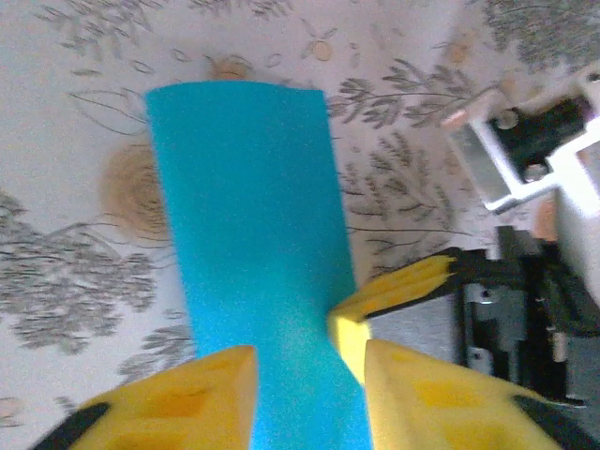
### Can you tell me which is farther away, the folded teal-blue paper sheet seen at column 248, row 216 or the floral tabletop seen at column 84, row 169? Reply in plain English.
The folded teal-blue paper sheet is the more distant one.

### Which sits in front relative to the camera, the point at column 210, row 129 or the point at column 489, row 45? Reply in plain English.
The point at column 210, row 129 is nearer the lens.

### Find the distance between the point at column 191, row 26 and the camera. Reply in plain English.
The camera is 0.145 metres from the point at column 191, row 26.

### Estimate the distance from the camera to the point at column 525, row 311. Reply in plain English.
The depth is 0.124 metres.

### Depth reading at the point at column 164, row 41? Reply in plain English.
It's about 0.141 metres away.

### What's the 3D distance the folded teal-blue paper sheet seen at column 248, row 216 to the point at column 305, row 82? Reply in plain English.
Straight line: 0.068 metres.

